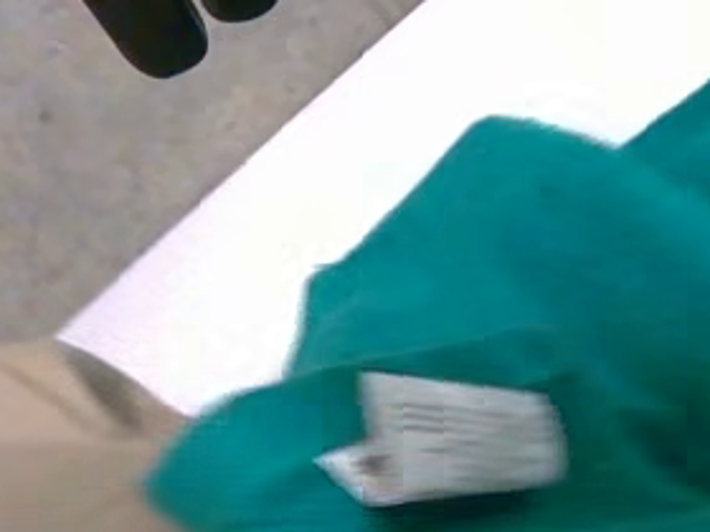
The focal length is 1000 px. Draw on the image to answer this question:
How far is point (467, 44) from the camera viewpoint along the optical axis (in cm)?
60.7

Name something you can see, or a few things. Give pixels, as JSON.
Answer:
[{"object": "white label", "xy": [450, 437]}]

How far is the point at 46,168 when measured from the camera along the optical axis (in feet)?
2.113

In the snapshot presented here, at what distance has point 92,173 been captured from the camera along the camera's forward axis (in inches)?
25.74

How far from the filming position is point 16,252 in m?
0.655

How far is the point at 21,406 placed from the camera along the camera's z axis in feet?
0.945

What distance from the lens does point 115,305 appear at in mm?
655
